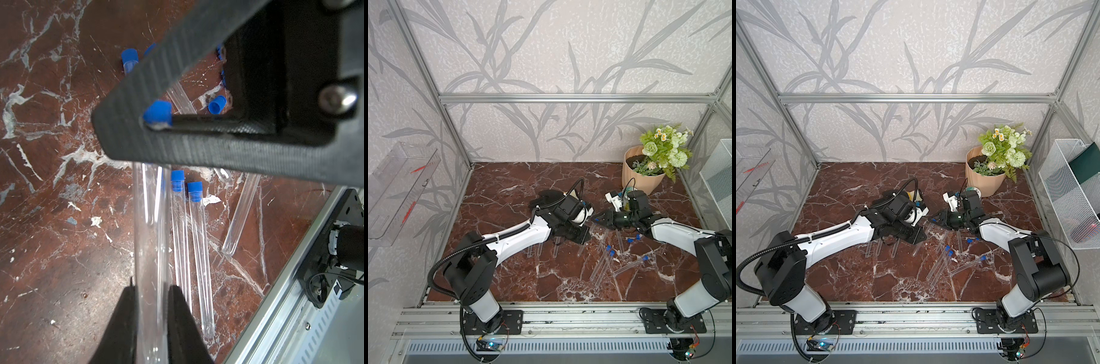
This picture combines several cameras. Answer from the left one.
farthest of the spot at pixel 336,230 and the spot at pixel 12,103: spot at pixel 336,230
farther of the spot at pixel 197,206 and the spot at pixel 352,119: spot at pixel 197,206
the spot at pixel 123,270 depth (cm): 18.7
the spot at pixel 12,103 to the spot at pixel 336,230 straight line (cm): 45.2
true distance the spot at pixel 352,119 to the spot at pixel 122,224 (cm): 17.2
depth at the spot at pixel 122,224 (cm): 18.8
